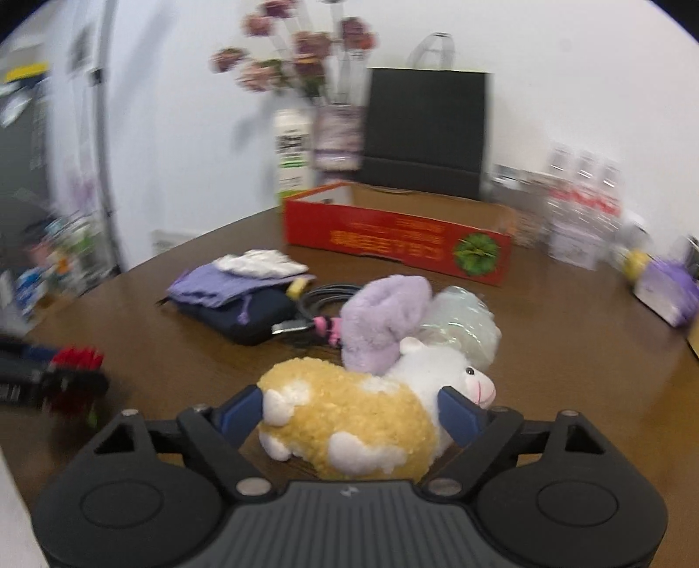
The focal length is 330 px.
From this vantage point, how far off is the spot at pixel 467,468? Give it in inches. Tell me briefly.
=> Roughly 2.4 inches from the viewpoint.
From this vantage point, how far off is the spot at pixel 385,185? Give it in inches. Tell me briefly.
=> Roughly 24.4 inches from the viewpoint.
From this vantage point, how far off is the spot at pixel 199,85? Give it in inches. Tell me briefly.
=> Roughly 30.5 inches from the viewpoint.
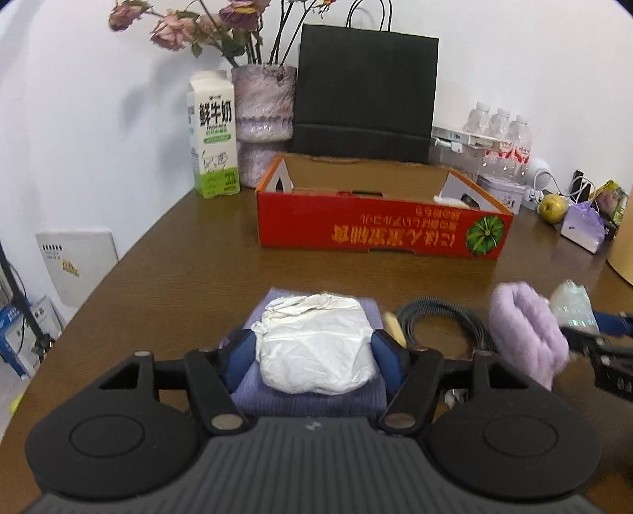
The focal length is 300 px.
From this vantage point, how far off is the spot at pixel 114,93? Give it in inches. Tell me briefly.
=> Roughly 20.6 inches from the viewpoint.
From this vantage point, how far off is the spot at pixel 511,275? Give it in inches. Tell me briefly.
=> Roughly 12.9 inches from the viewpoint.
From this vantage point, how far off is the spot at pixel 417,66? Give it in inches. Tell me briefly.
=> Roughly 16.5 inches from the viewpoint.
